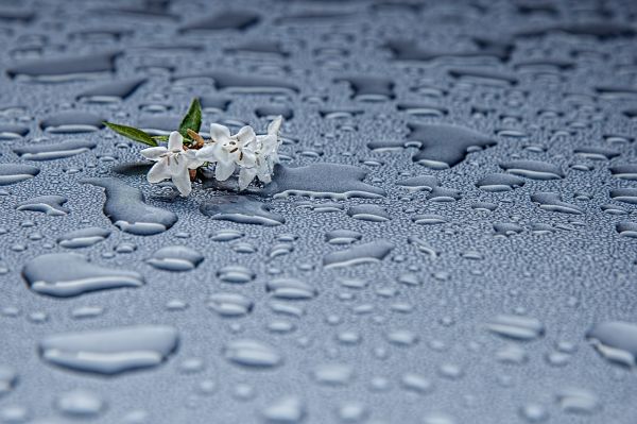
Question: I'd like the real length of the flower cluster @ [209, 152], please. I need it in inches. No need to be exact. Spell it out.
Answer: Two inches

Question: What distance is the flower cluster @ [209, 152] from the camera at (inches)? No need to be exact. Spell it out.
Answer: Sixteen inches

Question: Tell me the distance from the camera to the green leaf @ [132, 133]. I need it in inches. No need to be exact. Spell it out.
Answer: Sixteen inches

